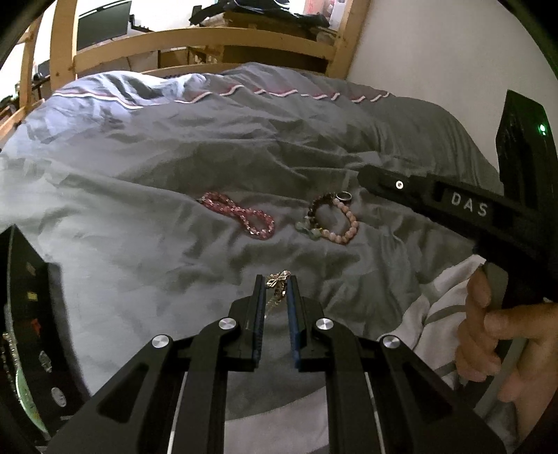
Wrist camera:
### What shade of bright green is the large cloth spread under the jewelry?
It's grey, not green.

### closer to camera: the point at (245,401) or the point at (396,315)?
The point at (245,401)

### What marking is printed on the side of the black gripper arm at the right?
It has the word "Trossen" or similar pale lettering, partly reading "PiDS"-like characters, printed on it.

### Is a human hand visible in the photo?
Yes, a hand is visible at the right side.

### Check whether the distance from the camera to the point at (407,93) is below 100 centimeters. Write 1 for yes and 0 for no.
1

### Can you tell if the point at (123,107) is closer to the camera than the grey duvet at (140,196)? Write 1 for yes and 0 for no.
0

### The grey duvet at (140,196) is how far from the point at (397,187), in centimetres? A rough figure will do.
22 centimeters

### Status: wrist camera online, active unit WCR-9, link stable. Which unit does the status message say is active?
WCR-9

